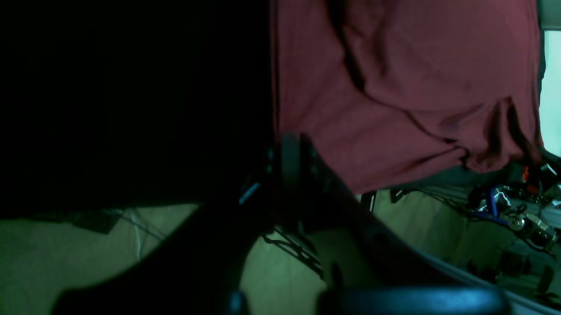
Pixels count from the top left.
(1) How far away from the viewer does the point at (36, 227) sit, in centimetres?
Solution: Its depth is about 65.6 cm.
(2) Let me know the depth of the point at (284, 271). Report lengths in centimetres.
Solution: Roughly 117.8 cm from the viewpoint.
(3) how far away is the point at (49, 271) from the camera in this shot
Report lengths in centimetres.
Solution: That's 68.9 cm.
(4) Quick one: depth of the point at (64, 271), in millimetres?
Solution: 710 mm, roughly.
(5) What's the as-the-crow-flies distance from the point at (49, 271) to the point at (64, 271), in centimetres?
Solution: That's roughly 3.6 cm.
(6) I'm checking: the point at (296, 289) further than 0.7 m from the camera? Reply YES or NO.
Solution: YES
